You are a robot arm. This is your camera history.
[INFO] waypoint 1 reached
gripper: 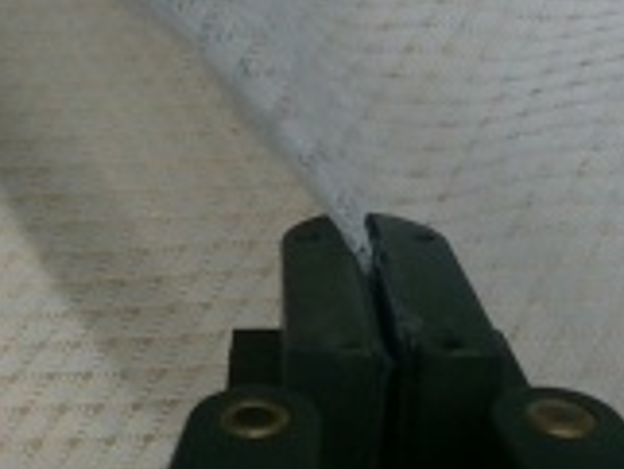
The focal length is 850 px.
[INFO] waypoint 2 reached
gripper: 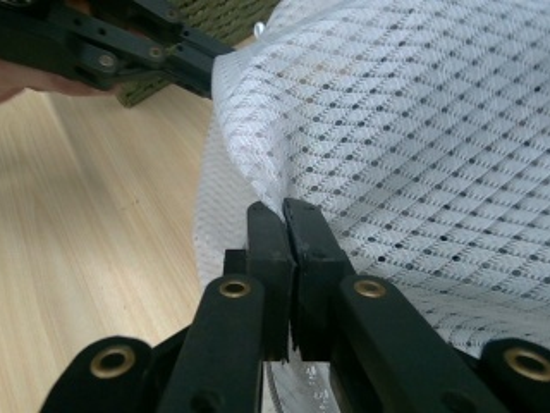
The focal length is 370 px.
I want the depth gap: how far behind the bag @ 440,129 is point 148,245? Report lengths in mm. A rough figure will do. 122 mm
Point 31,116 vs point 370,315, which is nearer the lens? Point 370,315
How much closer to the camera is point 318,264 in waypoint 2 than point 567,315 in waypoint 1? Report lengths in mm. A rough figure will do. 99 mm
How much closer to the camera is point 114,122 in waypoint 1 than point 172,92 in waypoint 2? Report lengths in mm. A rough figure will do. 148 mm
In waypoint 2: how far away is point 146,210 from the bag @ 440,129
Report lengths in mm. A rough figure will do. 205 mm
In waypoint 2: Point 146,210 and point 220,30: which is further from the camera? Point 220,30
